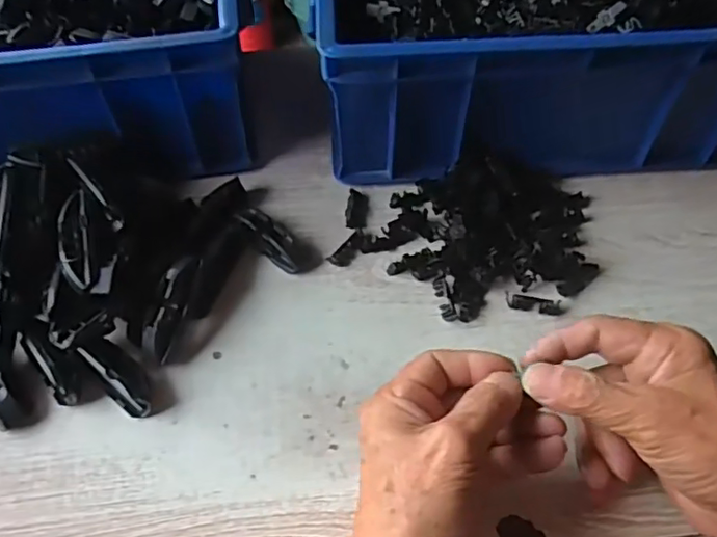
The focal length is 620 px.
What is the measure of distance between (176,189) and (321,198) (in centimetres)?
10.9

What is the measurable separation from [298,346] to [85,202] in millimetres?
166

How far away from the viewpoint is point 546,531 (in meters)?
0.339

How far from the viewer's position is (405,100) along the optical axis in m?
0.416

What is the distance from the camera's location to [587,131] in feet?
1.483

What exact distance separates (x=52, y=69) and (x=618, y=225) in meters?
0.403

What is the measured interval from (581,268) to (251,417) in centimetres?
24.3

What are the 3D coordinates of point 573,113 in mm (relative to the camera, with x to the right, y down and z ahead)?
(151, -109, 437)

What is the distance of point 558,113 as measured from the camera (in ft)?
1.432

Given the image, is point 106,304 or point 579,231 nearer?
point 106,304

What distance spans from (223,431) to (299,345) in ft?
0.239

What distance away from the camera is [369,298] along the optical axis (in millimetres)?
428

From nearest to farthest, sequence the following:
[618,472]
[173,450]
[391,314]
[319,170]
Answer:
[618,472] → [173,450] → [391,314] → [319,170]

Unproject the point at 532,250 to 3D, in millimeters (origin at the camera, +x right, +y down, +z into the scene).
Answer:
(121, -12, 432)

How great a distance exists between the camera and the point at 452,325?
0.411 meters

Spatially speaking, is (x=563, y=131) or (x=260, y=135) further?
(x=260, y=135)

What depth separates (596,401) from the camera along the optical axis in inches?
11.72

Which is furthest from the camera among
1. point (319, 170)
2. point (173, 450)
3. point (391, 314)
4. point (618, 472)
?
point (319, 170)

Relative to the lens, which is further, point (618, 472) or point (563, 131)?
point (563, 131)

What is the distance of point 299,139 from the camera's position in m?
0.516

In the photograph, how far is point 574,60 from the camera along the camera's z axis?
0.391 meters

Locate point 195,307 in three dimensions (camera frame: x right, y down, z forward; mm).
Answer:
(-107, 26, 407)

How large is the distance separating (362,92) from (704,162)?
271 millimetres
